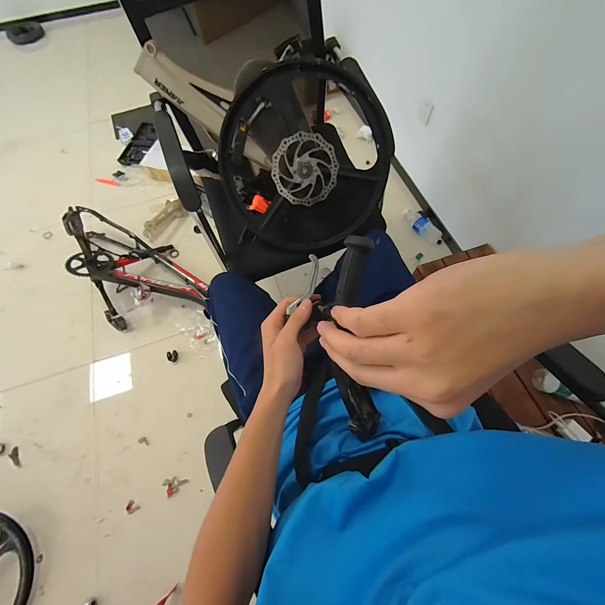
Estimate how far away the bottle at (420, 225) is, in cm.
125.9
